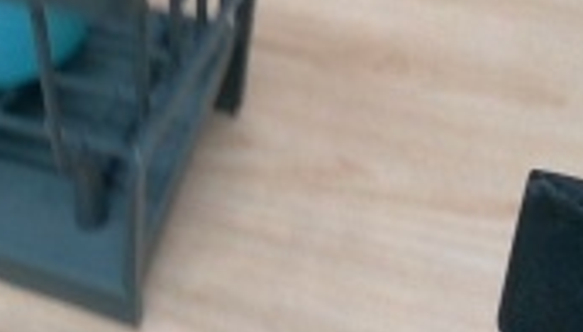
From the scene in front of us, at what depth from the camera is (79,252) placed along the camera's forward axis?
0.186 metres

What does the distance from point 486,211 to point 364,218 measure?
3.6 cm

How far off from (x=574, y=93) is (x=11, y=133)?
0.195 meters

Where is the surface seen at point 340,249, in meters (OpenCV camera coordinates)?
(0.013, 0.024, 0.219)

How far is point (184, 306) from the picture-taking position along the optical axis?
7.77 inches

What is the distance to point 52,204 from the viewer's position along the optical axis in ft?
0.630

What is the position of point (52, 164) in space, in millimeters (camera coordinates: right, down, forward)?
(-67, -1, 198)

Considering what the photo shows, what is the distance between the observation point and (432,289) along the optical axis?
0.212 metres

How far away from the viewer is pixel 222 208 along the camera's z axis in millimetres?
225

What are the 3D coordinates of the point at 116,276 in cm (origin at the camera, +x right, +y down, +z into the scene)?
(-4.5, 2.8, 18.3)

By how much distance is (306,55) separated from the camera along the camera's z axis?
285 mm

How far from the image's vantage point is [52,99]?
14.8 centimetres

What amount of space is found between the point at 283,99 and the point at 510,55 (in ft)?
0.294

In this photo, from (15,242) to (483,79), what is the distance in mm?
178

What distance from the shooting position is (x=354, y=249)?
0.720ft

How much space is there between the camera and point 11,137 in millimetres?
201
